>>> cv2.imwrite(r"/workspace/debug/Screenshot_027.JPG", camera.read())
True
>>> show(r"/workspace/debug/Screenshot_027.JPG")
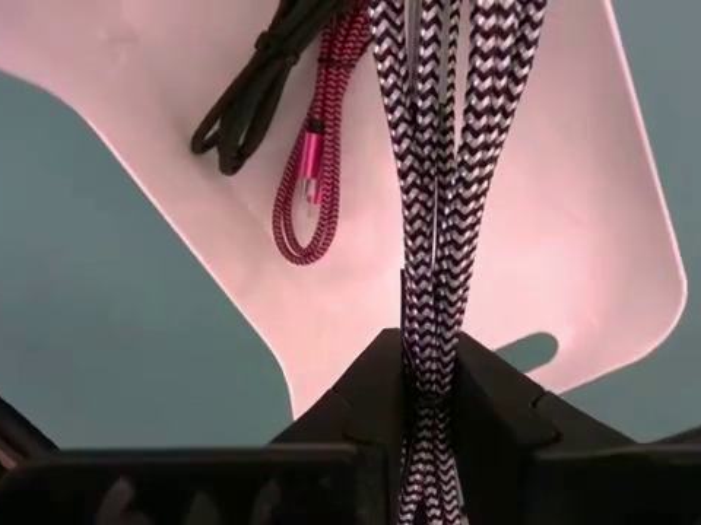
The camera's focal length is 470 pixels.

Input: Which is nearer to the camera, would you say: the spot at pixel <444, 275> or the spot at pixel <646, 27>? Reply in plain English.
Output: That would be the spot at pixel <444, 275>.
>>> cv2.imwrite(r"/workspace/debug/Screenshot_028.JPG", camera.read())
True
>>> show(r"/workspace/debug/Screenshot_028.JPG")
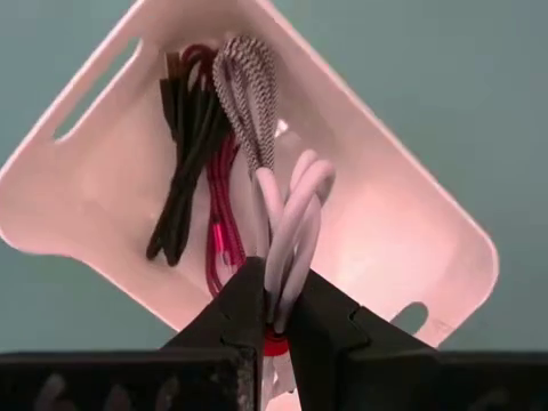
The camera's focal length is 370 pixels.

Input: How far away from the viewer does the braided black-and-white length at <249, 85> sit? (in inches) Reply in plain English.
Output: It's roughly 7.2 inches from the lens.
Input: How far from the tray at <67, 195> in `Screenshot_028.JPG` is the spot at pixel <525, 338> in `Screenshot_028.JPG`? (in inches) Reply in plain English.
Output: That's roughly 16.7 inches.
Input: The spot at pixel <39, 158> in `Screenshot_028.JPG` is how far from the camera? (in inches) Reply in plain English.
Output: Looks like 7.0 inches.
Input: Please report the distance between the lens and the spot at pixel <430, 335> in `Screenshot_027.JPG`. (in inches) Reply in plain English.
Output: Depth: 3.5 inches.
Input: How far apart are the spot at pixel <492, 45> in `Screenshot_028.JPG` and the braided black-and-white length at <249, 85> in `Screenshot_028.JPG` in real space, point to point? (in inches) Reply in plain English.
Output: Estimated: 9.4 inches.
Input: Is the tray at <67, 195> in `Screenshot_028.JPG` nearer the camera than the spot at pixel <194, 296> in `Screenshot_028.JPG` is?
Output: yes
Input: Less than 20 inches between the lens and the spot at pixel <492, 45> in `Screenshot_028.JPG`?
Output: yes
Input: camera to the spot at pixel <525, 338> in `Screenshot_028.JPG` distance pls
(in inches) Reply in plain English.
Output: Approximately 14.8 inches.
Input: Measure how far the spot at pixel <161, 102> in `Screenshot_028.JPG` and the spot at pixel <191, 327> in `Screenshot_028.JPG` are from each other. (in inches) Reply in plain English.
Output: The distance is about 7.2 inches.
